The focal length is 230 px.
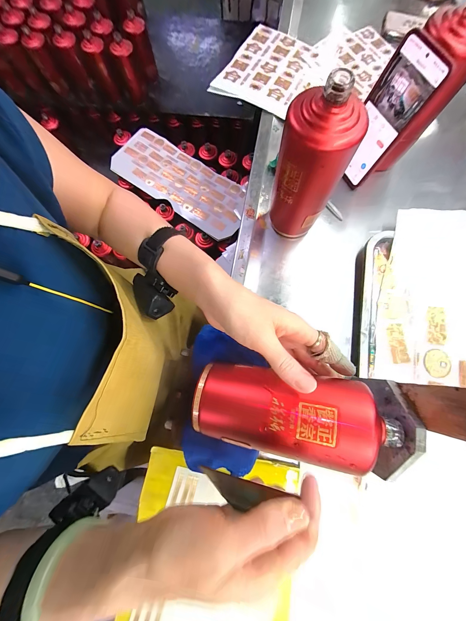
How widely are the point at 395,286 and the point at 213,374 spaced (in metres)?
0.322

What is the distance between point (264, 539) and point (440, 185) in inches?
23.97

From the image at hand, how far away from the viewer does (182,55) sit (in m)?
1.110

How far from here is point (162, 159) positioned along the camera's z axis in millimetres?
936

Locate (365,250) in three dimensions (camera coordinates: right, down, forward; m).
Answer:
(0.214, -0.095, 0.374)

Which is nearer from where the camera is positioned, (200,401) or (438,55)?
(200,401)

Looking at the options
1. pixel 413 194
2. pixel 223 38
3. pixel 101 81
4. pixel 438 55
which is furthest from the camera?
pixel 223 38

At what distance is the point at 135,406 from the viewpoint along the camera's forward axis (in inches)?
8.35

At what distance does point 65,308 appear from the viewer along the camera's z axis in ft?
0.628

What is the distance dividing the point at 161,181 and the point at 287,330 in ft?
3.079

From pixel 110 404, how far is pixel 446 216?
54.7cm

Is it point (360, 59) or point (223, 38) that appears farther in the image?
point (223, 38)

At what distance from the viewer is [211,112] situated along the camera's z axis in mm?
960

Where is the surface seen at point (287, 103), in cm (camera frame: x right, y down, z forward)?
(10.7, -40.1, 45.9)

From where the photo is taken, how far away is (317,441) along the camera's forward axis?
0.634 feet

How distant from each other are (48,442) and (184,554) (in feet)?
0.371

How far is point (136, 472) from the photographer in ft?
1.545

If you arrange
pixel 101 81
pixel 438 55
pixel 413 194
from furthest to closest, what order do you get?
pixel 101 81, pixel 413 194, pixel 438 55

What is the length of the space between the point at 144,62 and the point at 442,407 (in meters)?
1.404

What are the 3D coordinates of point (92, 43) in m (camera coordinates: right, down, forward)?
(-0.488, -0.924, 0.835)

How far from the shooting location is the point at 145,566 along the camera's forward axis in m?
0.143

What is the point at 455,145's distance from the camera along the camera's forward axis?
459 mm

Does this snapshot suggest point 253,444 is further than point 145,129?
No
